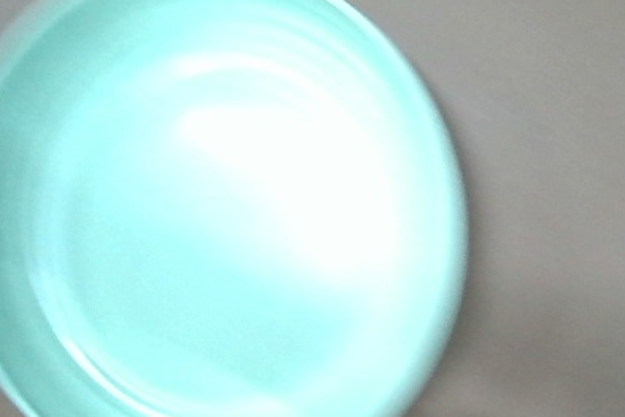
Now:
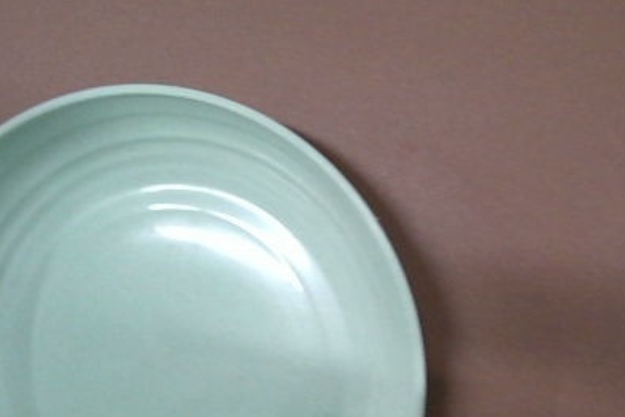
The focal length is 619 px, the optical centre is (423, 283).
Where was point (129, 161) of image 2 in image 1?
[213, 28]
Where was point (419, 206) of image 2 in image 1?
[472, 126]
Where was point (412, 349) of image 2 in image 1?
[442, 250]
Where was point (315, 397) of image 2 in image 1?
[340, 281]
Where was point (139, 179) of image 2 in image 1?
[218, 47]
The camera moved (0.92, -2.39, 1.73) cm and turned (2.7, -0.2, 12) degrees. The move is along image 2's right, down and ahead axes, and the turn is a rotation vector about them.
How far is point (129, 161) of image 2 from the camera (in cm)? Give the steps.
Same point in image 1: (213, 28)
Lens distortion: small
Without the rotation = (213, 28) rotated by (-2.7, 0.2, -12) degrees = (174, 109)
Disparity in y = 109 - 161 = -52 px
Pixels from centre = 109 - 283 = -174 px
Depth = (focal length * move down - pixels from centre * move ahead) / disparity = (619 * (-2.39) - (-174) * 1.73) / (-52) = (-1479.41 - (-301.02)) / (-52) = -1178.39 / (-52) = 22.7 cm
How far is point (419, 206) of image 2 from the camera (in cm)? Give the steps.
Same point in image 1: (472, 126)
Lens distortion: small
Without the rotation = (472, 126) rotated by (-2.7, 0.2, -12) degrees = (443, 150)
Disparity in y = 150 - 206 = -56 px
Pixels from centre = 150 - 283 = -133 px
Depth = (focal length * move down - pixels from centre * move ahead) / disparity = (619 * (-2.39) - (-133) * 1.73) / (-56) = (-1479.41 - (-230.09)) / (-56) = -1249.32 / (-56) = 22.3 cm
